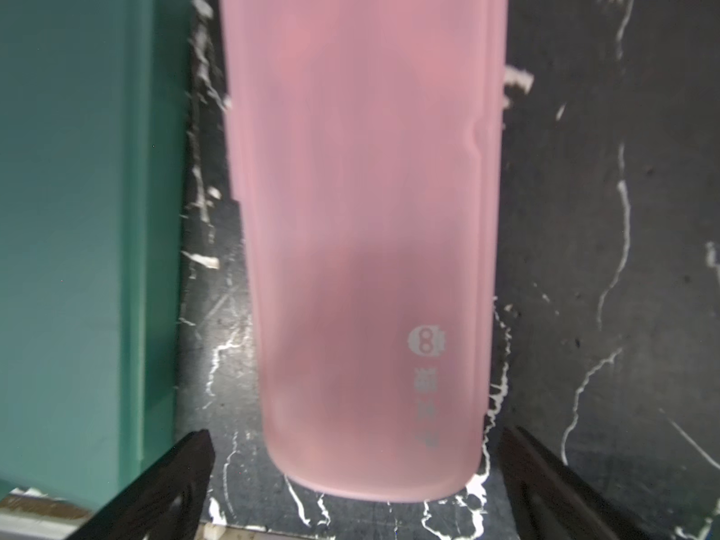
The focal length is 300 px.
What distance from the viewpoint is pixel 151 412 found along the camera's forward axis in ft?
0.38

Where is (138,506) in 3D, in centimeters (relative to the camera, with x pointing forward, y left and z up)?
(6.5, 4.9, -4.9)

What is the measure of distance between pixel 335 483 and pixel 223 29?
15.8 centimetres

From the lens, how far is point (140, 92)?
0.307 ft

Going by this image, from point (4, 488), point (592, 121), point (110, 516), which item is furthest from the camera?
point (4, 488)

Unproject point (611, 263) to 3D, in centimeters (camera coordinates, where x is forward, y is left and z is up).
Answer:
(10.1, -8.3, 0.2)

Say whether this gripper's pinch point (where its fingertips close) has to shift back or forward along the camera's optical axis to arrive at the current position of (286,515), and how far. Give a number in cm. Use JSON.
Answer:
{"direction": "forward", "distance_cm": 3.9}

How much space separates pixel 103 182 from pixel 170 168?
0.79 inches

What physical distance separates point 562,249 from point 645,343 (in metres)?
0.04

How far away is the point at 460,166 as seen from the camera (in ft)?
0.32

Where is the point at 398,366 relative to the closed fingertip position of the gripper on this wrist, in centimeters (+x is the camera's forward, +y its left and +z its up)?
(1.1, -1.4, 2.0)

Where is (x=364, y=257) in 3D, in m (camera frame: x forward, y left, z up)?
(0.103, -0.001, 0.004)

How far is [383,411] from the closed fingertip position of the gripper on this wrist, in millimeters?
17

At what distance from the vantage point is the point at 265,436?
0.401 ft

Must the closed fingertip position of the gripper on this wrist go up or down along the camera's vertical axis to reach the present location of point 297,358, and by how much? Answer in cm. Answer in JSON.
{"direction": "up", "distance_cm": 2.1}

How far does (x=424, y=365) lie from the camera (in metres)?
0.10

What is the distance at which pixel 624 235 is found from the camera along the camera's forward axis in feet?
0.33

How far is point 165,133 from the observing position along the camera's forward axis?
10.3 cm

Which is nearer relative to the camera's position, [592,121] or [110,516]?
[110,516]

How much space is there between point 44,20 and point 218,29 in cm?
5.0

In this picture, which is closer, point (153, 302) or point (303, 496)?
point (153, 302)

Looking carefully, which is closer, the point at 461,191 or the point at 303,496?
the point at 461,191

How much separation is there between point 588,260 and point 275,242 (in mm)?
107

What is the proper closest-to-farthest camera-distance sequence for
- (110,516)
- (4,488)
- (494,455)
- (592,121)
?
(110,516)
(592,121)
(494,455)
(4,488)

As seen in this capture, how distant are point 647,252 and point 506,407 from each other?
67 mm

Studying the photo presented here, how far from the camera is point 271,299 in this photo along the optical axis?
11.1 cm

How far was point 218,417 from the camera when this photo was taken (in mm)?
130
